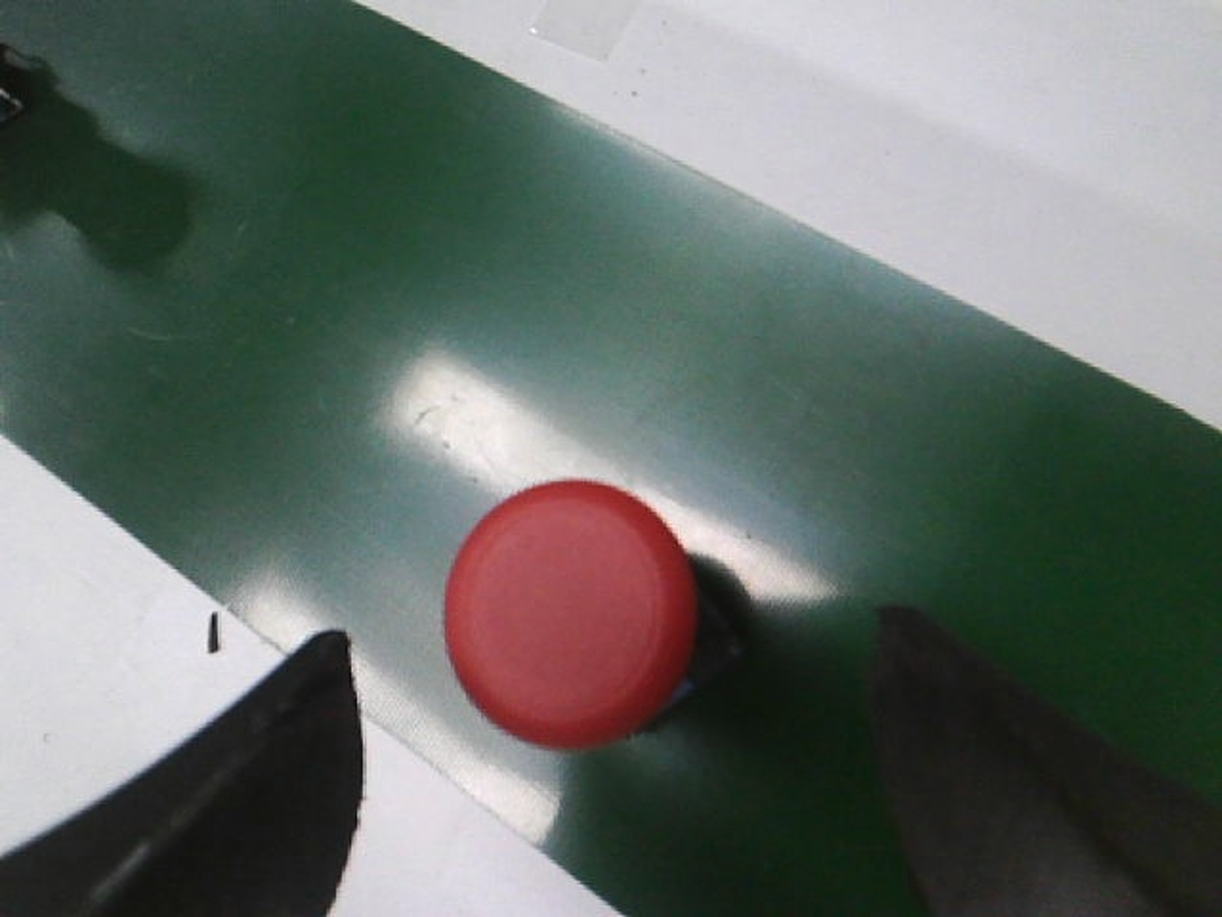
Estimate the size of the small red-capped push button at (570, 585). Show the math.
Actual span ~ 3.6 cm
Edges: (570, 482), (570, 747)
Span in the image = 747 - 482 = 265 px
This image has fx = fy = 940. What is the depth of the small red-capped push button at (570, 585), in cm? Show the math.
Depth = focal length * actual span / span in the image = 940 * 3.6 / 265 = 12.8 cm
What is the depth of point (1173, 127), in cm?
27.6
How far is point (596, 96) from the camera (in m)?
0.314
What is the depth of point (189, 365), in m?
0.244
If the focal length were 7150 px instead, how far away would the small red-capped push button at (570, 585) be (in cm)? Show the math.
Depth = focal length * actual span / span in the image = 7150 * 3.6 / 265 = 97.1 cm
